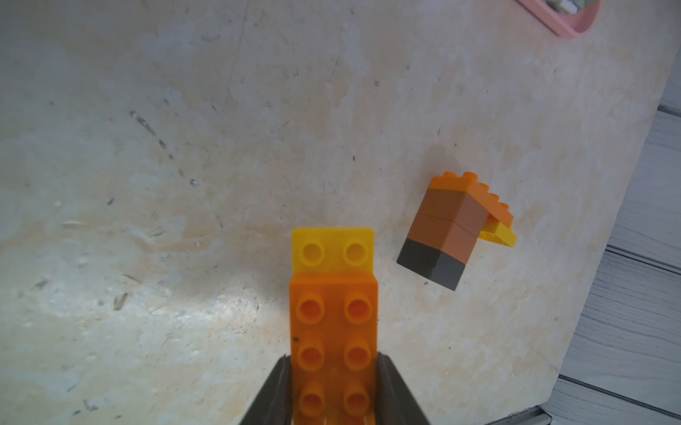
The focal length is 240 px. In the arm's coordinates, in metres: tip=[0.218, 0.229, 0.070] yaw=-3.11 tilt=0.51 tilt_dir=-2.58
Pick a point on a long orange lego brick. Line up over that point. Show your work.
Long orange lego brick: pixel (333, 331)
Where the gripper would land: (337, 360)
Gap right in the picture: about -0.006 m
Gap up in the picture: about 0.021 m
Picture right, in the arm's axes = (cos(yaw), sin(yaw)) = (cos(-3.11), sin(-3.11)) = (-1.000, -0.032)
Picture up, in the arm's axes = (-sin(yaw), cos(yaw)) = (0.032, -1.000)
Move = gap right * picture right + gap up * picture up = -0.006 * (-1.000, -0.032) + 0.021 * (0.032, -1.000) = (0.007, -0.021) m
New position = tip + move = (0.218, 0.229) + (0.007, -0.021) = (0.225, 0.208) m
Distance to move = sqrt(0.007^2 + (-0.021)^2) = 0.022 m
Lined up to begin with (within 0.02 m)? 0.022 >= 0.02, so no
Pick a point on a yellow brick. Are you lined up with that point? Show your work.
Yellow brick: pixel (333, 250)
Where the gripper would land: (337, 360)
Gap right in the picture: about -0.003 m
Gap up in the picture: about 0.045 m
Picture right, in the arm's axes = (cos(yaw), sin(yaw)) = (cos(-3.11), sin(-3.11)) = (-1.000, -0.032)
Picture up, in the arm's axes = (-sin(yaw), cos(yaw)) = (0.032, -1.000)
Move = gap right * picture right + gap up * picture up = -0.003 * (-1.000, -0.032) + 0.045 * (0.032, -1.000) = (0.004, -0.045) m
New position = tip + move = (0.218, 0.229) + (0.004, -0.045) = (0.222, 0.184) m
Distance to move = sqrt(0.004^2 + (-0.045)^2) = 0.045 m
Lined up (within 0.02 m)? 0.045 >= 0.02, so no
